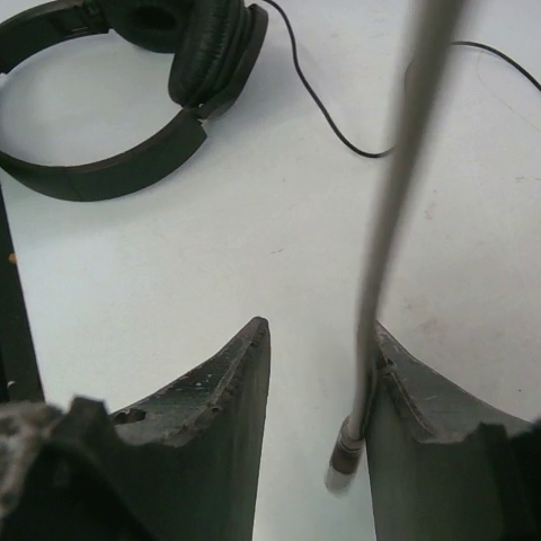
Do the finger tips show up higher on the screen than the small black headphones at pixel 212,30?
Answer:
nope
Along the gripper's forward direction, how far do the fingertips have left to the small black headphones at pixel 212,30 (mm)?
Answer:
172 mm
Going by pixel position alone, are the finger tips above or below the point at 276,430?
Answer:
above
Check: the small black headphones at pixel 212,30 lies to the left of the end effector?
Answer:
yep
